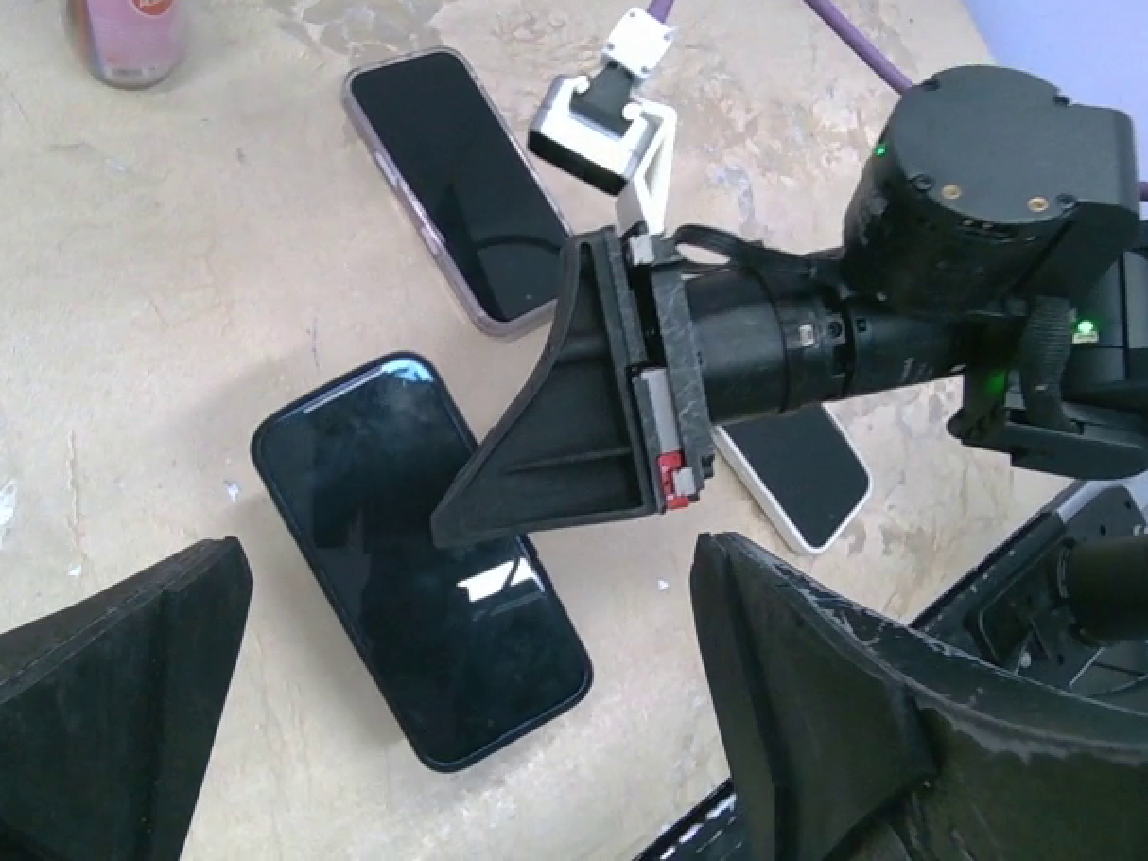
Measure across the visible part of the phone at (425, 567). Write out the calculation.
Actual size ≈ 15.2 cm
Edge pixels: (327, 385), (518, 737)
Size in the image = sqrt((518 - 327)^2 + (737 - 385)^2) = 400 px
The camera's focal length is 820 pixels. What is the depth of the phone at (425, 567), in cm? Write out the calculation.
Depth = focal length * actual size / size in the image = 820 * 15.2 / 400 = 31.2 cm
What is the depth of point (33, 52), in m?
0.346
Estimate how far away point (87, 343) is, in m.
0.325
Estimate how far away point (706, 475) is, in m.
0.275
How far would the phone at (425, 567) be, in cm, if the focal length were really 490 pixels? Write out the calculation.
Depth = focal length * actual size / size in the image = 490 * 15.2 / 400 = 18.6 cm
